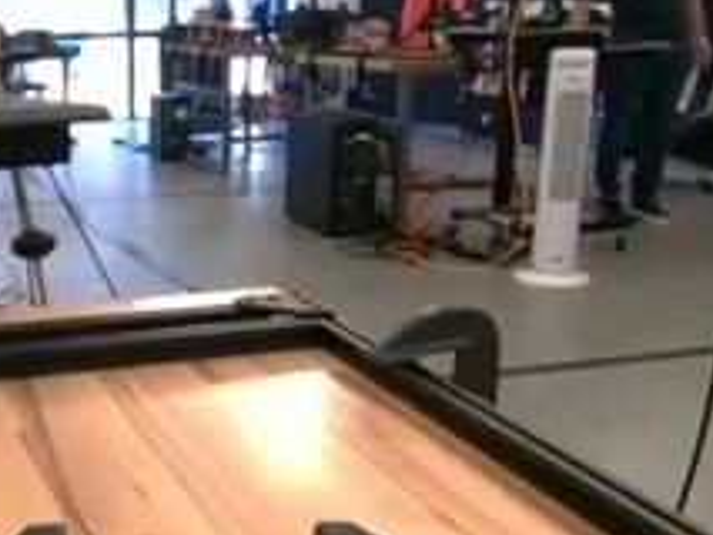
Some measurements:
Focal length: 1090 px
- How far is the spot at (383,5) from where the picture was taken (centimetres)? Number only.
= 525
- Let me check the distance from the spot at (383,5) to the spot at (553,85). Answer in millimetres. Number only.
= 1339
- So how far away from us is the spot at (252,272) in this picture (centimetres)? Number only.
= 414
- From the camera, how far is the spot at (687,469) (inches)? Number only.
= 107
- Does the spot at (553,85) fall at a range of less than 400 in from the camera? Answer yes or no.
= yes
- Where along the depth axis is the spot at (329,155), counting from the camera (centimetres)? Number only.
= 506
